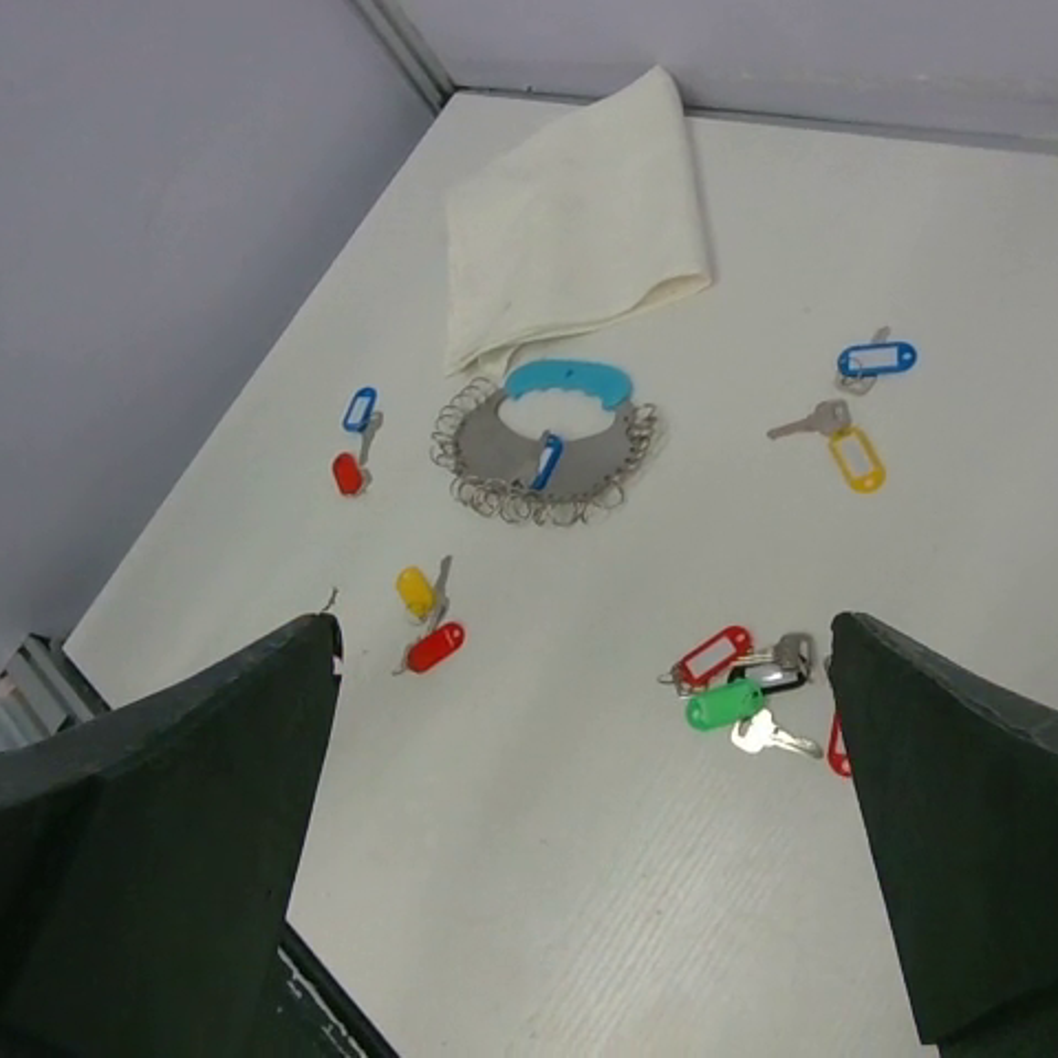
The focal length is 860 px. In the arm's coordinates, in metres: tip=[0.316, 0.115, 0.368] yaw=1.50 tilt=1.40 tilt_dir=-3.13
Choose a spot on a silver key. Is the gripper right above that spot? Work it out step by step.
Silver key: pixel (754, 732)
Where the gripper would land: (892, 868)
Offset right in the picture ≈ -0.065 m
Offset up in the picture ≈ 0.078 m
Picture right, in the arm's axes = (cos(yaw), sin(yaw)) = (cos(1.50), sin(1.50)) = (0.071, 0.997)
Picture up, in the arm's axes = (-sin(yaw), cos(yaw)) = (-0.997, 0.071)
Move = offset right × picture right + offset up × picture up = -0.065 × (0.071, 0.997) + 0.078 × (-0.997, 0.071) = (-0.082, -0.059) m
Target = tip + move = (0.316, 0.115) + (-0.082, -0.059) = (0.234, 0.056) m
Length of the move = √((-0.082)² + (-0.059)²) = 0.101 m
Lined up (within 0.02 m)? 0.101 ≥ 0.02, so no
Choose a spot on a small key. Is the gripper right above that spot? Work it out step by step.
Small key: pixel (827, 419)
Where the gripper would land: (892, 868)
Offset right in the picture ≈ 0.004 m
Offset up in the picture ≈ 0.272 m
Picture right, in the arm's axes = (cos(yaw), sin(yaw)) = (cos(1.50), sin(1.50)) = (0.071, 0.997)
Picture up, in the arm's axes = (-sin(yaw), cos(yaw)) = (-0.997, 0.071)
Move = offset right × picture right + offset up × picture up = 0.004 × (0.071, 0.997) + 0.272 × (-0.997, 0.071) = (-0.271, 0.023) m
Target = tip + move = (0.316, 0.115) + (-0.271, 0.023) = (0.045, 0.138) m
Length of the move = √((-0.271)² + 0.023²) = 0.272 m
Lined up (within 0.02 m)? 0.272 ≥ 0.02, so no
